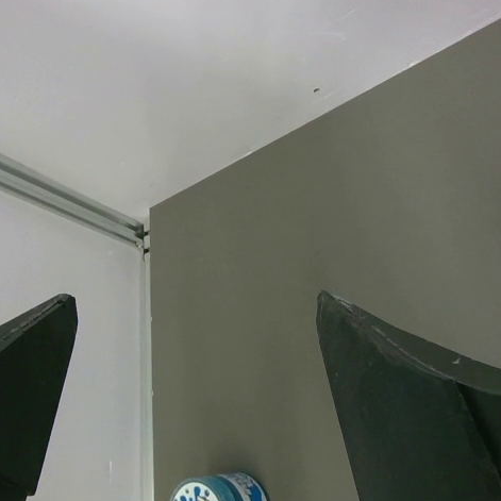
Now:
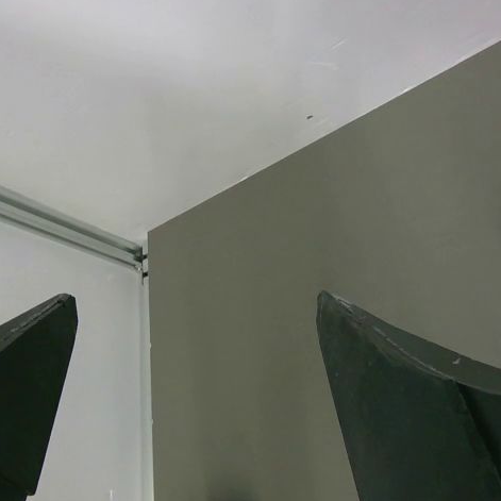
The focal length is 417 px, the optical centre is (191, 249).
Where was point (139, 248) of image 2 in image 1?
[141, 225]
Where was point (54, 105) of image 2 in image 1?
[61, 70]
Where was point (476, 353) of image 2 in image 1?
[478, 319]
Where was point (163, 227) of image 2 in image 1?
[165, 203]
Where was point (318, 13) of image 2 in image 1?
out of view
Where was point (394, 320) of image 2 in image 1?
[397, 289]
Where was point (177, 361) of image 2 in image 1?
[177, 334]
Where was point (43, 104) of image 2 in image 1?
[49, 68]
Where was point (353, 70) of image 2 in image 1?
[362, 41]
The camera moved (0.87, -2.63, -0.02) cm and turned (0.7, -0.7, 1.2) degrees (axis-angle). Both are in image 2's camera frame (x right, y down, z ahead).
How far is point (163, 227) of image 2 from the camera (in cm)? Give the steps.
Same point in image 1: (165, 203)
Lens distortion: small
Corrected for the turn = (165, 203) rotated by (-0.7, 0.7, -1.2) degrees = (169, 209)
Disparity in y = 209 - 227 = -18 px
Pixels from centre = 209 - 249 = -40 px
Depth = (focal length * move down - pixels from centre * move ahead) / disparity = (417 * (-2.63) - (-40) * (-0.02)) / (-18) = (-1096.71 - 0.8) / (-18) = -1097.51 / (-18) = 61.0 cm
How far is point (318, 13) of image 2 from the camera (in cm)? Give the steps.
Same point in image 1: out of view, so can't triangulate
Estimated depth ≈ 34.1 cm
